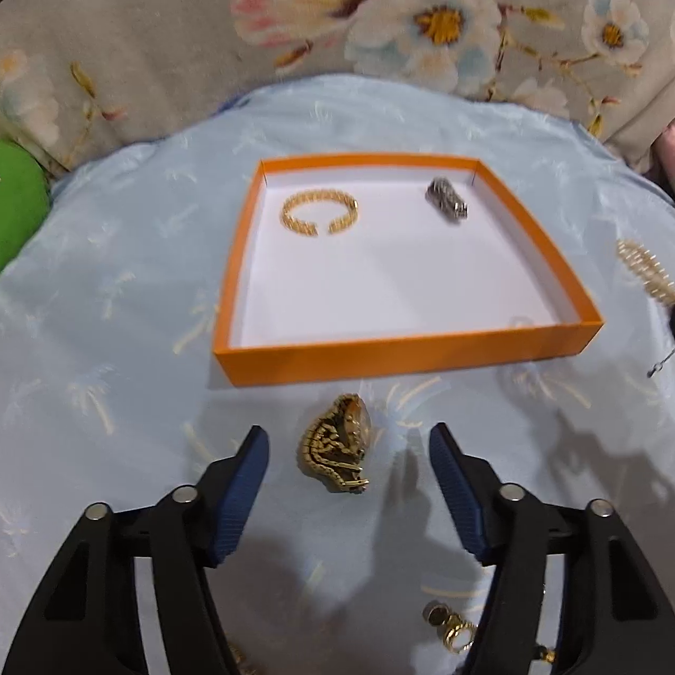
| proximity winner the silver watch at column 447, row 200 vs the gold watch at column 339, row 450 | gold watch |
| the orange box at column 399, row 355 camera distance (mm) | 144 |
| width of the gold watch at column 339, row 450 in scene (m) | 0.029 |
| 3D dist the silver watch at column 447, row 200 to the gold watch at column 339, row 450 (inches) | 8.4 |
